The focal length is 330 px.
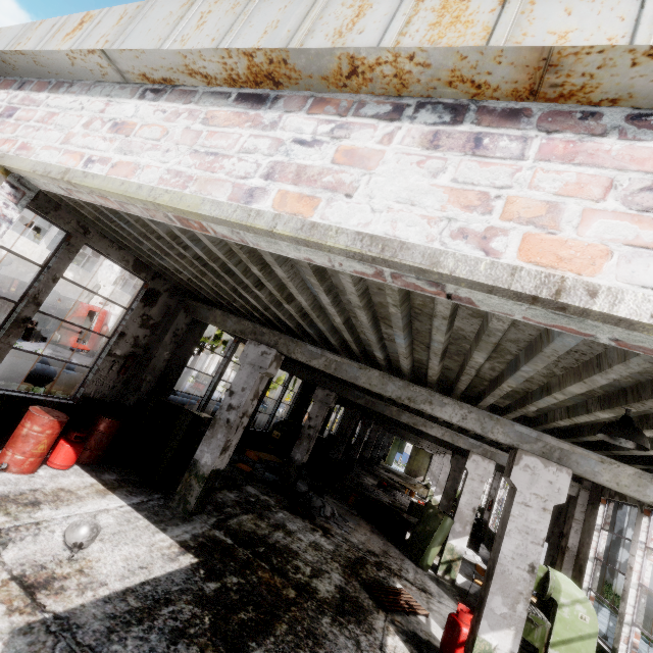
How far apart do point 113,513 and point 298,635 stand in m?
3.71

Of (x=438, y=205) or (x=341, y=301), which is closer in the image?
(x=438, y=205)

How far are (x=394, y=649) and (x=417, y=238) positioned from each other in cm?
726

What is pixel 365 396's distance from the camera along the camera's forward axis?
12.7m

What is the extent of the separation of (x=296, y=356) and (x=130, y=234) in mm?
4091

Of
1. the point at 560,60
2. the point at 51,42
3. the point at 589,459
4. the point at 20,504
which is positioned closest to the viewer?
the point at 560,60

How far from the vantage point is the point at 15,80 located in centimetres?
336

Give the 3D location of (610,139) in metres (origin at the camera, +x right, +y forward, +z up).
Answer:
(1.25, 1.44, 0.82)

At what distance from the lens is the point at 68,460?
646 centimetres

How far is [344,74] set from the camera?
189 cm

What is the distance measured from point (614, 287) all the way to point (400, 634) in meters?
7.73

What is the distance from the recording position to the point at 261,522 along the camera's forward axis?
821 centimetres

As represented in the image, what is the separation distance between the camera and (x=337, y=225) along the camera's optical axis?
5.42ft

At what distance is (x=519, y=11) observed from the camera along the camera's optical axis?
1507 mm

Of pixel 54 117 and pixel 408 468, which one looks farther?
pixel 408 468

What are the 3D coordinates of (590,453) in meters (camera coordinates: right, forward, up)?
(4.37, 5.41, -2.10)

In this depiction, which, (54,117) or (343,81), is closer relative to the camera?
(343,81)

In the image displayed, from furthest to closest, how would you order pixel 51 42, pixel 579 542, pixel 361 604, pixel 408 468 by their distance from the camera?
pixel 408 468
pixel 579 542
pixel 361 604
pixel 51 42

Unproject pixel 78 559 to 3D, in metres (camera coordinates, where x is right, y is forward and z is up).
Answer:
(-3.36, 4.42, -3.16)

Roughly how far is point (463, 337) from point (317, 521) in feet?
28.5

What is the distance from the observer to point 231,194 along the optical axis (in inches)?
76.2

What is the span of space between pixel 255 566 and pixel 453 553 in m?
7.22

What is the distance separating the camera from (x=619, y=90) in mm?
1429
